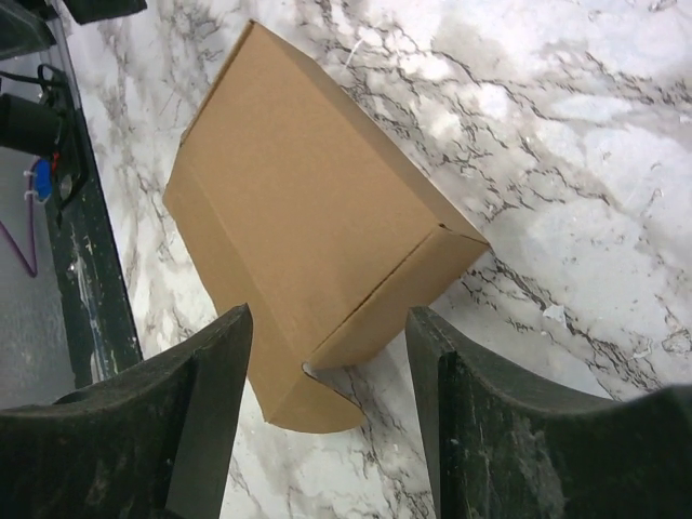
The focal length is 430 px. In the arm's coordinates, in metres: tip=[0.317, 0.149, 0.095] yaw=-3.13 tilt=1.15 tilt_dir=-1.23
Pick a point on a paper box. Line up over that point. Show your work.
Paper box: at (314, 249)
Where the gripper would land: (431, 317)
Offset right in the picture ≈ -0.034 m
Offset up in the picture ≈ 0.031 m
Picture right, in the arm's axes = (cos(yaw), sin(yaw)) = (cos(-3.13), sin(-3.13)) = (-1.000, -0.012)
Picture up, in the arm's axes = (-sin(yaw), cos(yaw)) = (0.012, -1.000)
Move = offset right × picture right + offset up × picture up = -0.034 × (-1.000, -0.012) + 0.031 × (0.012, -1.000) = (0.034, -0.031) m
Target = tip + move = (0.317, 0.149) + (0.034, -0.031) = (0.351, 0.118) m
Distance to move = √(0.034² + (-0.031)²) = 0.046 m
Lined up before the move (within 0.02 m)? 0.046 ≥ 0.02, so no
